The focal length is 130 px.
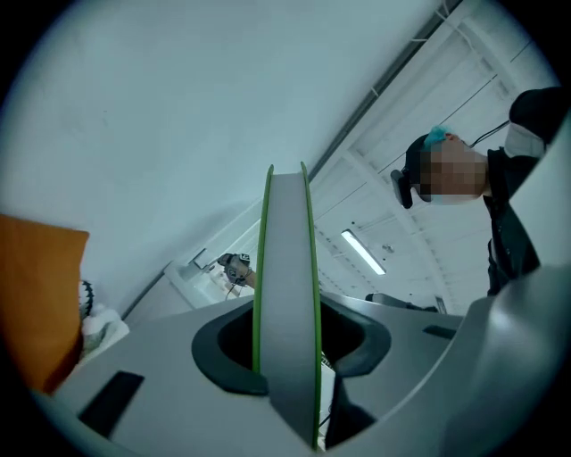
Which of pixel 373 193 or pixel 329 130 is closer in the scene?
pixel 329 130

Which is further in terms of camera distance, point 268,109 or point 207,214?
point 207,214

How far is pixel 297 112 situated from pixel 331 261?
3743 millimetres

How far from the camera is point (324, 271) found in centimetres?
449.1

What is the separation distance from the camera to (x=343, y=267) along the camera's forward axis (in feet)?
10.29

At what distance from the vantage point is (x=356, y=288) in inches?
150.49

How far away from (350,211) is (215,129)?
230.8 cm

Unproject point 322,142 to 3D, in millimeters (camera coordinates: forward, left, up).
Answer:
(1182, -335, 836)

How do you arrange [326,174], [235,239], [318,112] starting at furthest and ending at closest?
[235,239] > [326,174] > [318,112]

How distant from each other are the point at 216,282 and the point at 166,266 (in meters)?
0.89

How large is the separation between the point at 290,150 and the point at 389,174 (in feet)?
4.63

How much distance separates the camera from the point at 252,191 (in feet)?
2.73

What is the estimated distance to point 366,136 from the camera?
4.224 ft

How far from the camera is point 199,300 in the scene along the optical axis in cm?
57.8

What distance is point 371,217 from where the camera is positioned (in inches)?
78.18

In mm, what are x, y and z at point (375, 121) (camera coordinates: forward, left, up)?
(1105, -957, 1163)

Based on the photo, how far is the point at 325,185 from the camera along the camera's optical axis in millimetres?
2197
